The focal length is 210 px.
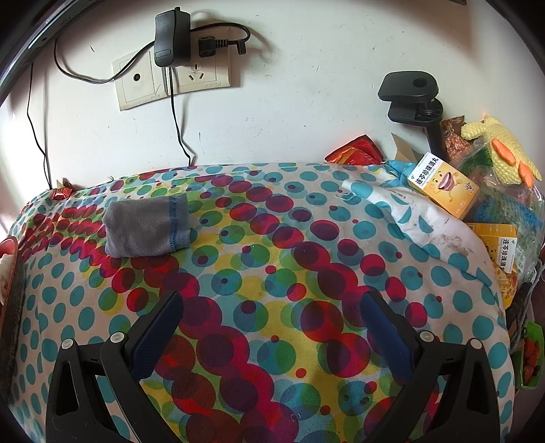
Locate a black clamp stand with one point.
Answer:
[412,95]

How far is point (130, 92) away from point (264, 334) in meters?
0.333

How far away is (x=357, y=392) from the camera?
96 mm

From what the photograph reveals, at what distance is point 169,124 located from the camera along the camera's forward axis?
0.814ft

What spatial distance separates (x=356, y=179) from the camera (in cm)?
26.9

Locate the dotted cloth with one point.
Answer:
[272, 238]

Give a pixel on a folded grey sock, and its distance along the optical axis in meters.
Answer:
[146, 226], 0.168 meters

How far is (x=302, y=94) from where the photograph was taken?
234 millimetres

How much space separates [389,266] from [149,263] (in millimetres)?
220

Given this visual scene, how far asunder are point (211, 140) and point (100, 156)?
213mm

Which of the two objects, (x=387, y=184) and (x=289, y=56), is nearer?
(x=289, y=56)

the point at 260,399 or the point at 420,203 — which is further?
the point at 420,203

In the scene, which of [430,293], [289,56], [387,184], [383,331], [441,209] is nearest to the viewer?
[383,331]

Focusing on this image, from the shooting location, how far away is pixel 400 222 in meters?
0.185

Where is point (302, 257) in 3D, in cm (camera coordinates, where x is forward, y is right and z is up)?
(17.5, 2.6, -2.2)

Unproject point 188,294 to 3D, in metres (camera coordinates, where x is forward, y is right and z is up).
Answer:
(0.152, -0.066, -0.050)

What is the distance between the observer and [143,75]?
0.182 m

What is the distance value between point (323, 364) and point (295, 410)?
3.5 cm

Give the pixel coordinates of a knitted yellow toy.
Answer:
[501,150]

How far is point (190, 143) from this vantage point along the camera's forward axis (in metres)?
0.275

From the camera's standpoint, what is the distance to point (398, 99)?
0.591ft

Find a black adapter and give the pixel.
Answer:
(170, 37)
